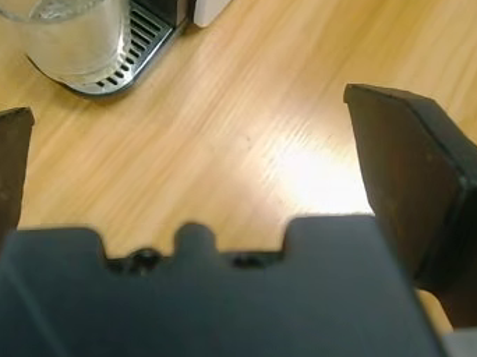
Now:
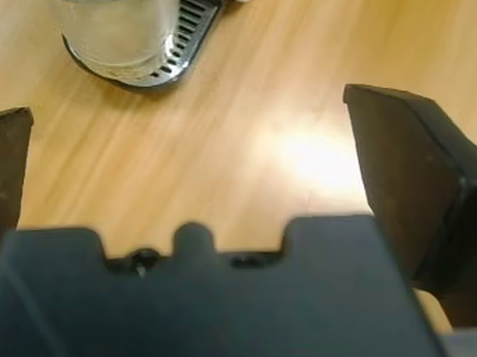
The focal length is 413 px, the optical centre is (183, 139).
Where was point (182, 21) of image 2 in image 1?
[136, 38]
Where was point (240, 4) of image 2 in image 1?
[198, 28]
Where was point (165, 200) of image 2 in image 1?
[94, 201]
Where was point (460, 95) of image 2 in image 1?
hidden
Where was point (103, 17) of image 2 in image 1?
[43, 31]
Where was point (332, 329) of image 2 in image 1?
on the gripper
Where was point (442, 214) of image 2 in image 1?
on the gripper
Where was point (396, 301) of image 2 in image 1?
on the gripper
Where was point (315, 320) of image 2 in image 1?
on the gripper
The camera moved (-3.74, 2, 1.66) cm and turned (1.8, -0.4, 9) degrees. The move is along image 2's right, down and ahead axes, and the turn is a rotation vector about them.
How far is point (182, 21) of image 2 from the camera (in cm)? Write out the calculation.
Match in image 1: (136, 38)
Lens distortion: small
Without the rotation = (136, 38) rotated by (-1.8, 0.4, -9) degrees = (125, 60)
Parallax in x = 125 - 182 = -57 px
Pixels from centre = 125 - 183 = -58 px
Depth = (focal length · move right - pixels from centre · move ahead) / parallax = (413 · (-3.74) - (-58) · 1.66) / (-57) = (-1544.62 - (-96.28)) / (-57) = -1448.34 / (-57) = 25.4 cm
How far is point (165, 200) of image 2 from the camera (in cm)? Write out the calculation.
Match in image 1: (94, 201)
Lens distortion: small
Without the rotation = (94, 201) rotated by (-1.8, 0.4, -9) degrees = (108, 227)
Parallax in x = 108 - 165 = -57 px
Pixels from centre = 108 - 183 = -75 px
Depth = (focal length · move right - pixels from centre · move ahead) / parallax = (413 · (-3.74) - (-75) · 1.66) / (-57) = (-1544.62 - (-124.5)) / (-57) = -1420.12 / (-57) = 24.9 cm
